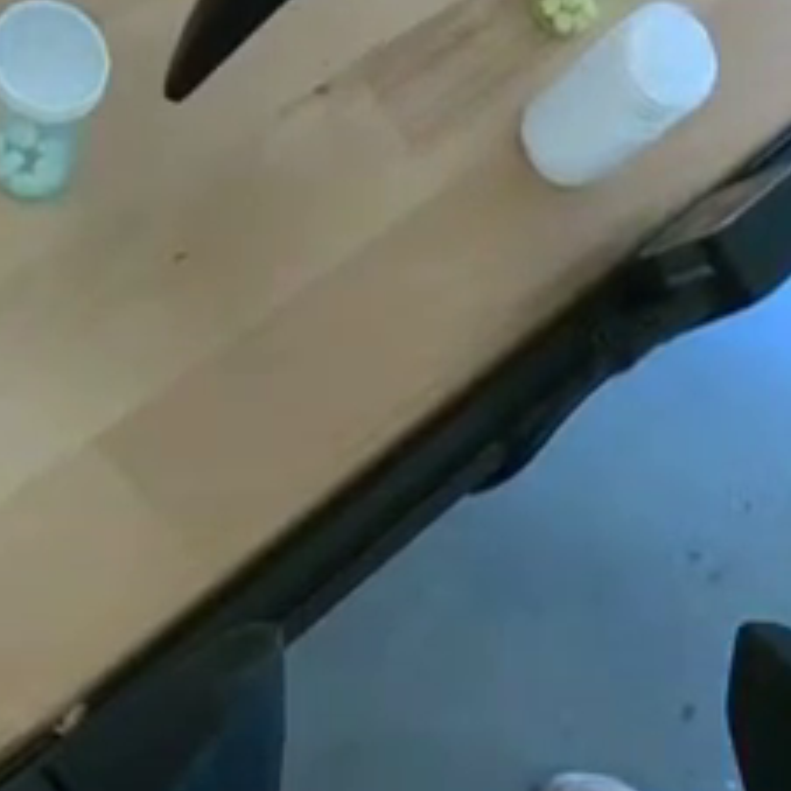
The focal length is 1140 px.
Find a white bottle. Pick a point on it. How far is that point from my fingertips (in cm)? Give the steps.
Where the fingertips would meet: pixel (501, 681), depth ≈ 11.0 cm
White bottle: pixel (638, 82), depth ≈ 31.2 cm
Forward = object depth - fingertip depth = 31.2 - 11.0 = 20.2 cm
Right of the fingertips ≈ 5.7 cm
Down from the fingertips ≈ -13.0 cm
Total distance = √(forward² + right² + down²) = √(20.2² + 5.7² + (-13.0)²) = 24.7 cm
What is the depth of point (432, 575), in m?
1.215
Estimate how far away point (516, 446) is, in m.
0.350
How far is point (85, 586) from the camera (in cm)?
29.9
